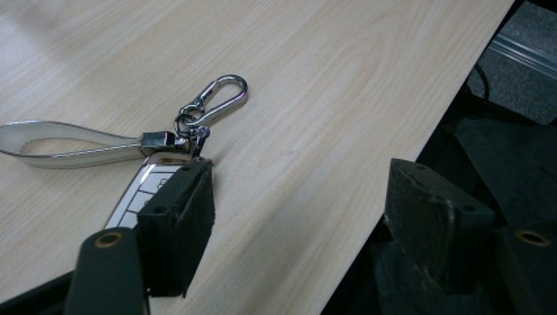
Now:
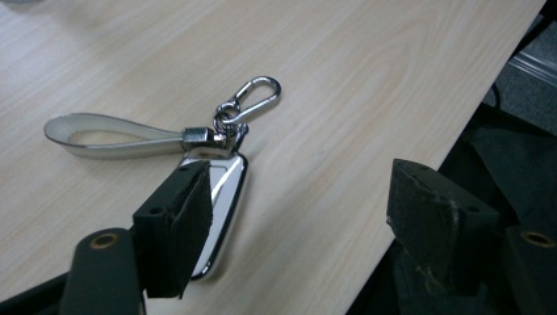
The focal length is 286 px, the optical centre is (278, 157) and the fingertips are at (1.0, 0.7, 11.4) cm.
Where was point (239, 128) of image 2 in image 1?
[200, 132]
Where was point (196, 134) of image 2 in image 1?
[155, 139]
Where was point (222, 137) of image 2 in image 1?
[184, 141]
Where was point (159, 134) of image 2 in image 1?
[119, 140]
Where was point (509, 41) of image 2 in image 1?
[485, 30]
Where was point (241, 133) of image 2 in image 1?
[201, 136]
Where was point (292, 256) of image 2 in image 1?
[259, 264]
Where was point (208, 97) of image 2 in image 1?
[171, 99]
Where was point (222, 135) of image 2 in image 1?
[184, 139]
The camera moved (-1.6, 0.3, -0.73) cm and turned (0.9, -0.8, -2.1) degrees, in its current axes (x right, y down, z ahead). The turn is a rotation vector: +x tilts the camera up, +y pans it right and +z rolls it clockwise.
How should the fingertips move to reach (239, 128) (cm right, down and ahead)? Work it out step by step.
In image 1: (200, 132)
Lens distortion: small
Without the rotation = (200, 132) rotated by (-0.9, 0.8, 2.1) degrees = (205, 134)
Parallax in x = 205 - 239 = -34 px
Pixels from centre = 205 - 278 = -73 px
Depth = (focal length * move right - pixels from centre * move ahead) / parallax = (286 * (-1.6) - (-73) * (-0.73)) / (-34) = (-457.6 - 53.29) / (-34) = -510.89 / (-34) = 15.0 cm
Right of the camera = (x - centre x) * depth / focal length = (239 - 278) * 15.0 / 286 = -2.0 cm
Down from the camera = (y - centre y) * depth / focal length = (128 - 157) * 15.0 / 286 = -1.5 cm
Offset = (right, down, depth) - fingertips = (-2.0, -1.5, 15.0) - (1.0, 0.7, 11.4) = (-3.0, -2.2, 3.6) cm
Would the fingertips close on that exact spot? no
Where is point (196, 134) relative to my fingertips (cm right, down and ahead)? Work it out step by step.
In image 1: (155, 139)
Lens distortion: small
Without the rotation = (155, 139) rotated by (-0.9, 0.8, 2.1) degrees = (160, 139)
Parallax in x = 160 - 196 = -36 px
Pixels from centre = 160 - 278 = -118 px
Depth = (focal length * move right - pixels from centre * move ahead) / parallax = (286 * (-1.6) - (-118) * (-0.73)) / (-36) = (-457.6 - 86.14) / (-36) = -543.74 / (-36) = 15.1 cm
Right of the camera = (x - centre x) * depth / focal length = (196 - 278) * 15.1 / 286 = -4.3 cm
Down from the camera = (y - centre y) * depth / focal length = (134 - 157) * 15.1 / 286 = -1.2 cm
Offset = (right, down, depth) - fingertips = (-4.3, -1.2, 15.1) - (1.0, 0.7, 11.4) = (-5.3, -1.9, 3.7) cm
Would the fingertips close on that exact spot? no
